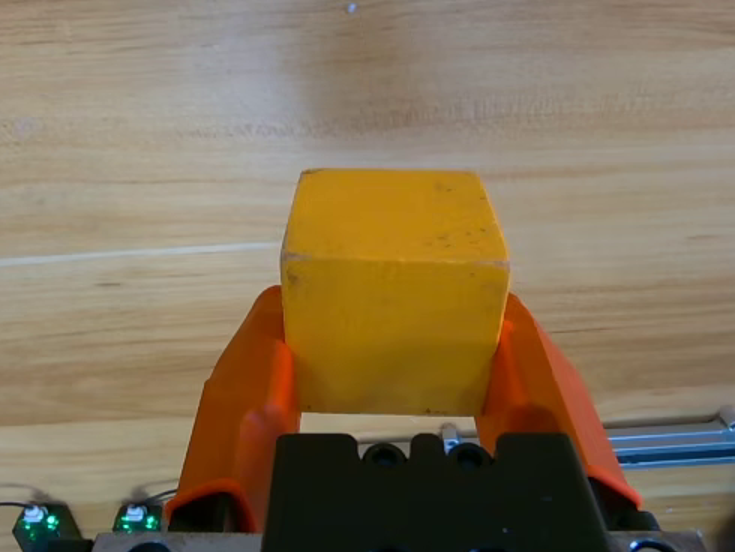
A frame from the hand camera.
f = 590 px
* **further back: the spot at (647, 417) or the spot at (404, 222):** the spot at (647, 417)
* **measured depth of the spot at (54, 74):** 19 centimetres
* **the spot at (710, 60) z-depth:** 20 centimetres
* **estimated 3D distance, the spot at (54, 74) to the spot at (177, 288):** 9 centimetres
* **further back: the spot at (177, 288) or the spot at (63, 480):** the spot at (63, 480)
